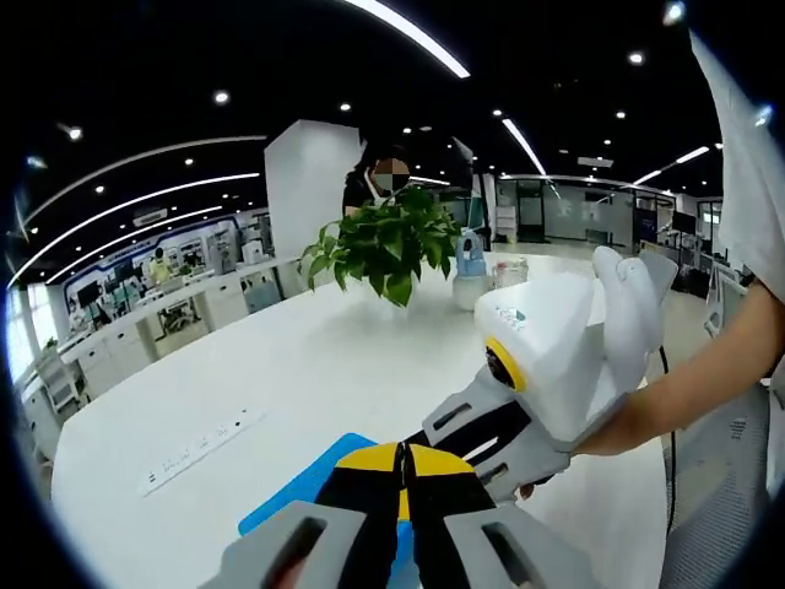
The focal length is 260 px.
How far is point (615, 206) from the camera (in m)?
4.01
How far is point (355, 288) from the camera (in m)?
1.01
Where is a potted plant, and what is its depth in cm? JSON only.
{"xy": [383, 244], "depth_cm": 50.5}
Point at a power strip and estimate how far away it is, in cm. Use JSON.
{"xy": [211, 441], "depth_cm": 29.1}
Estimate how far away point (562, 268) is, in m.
1.04
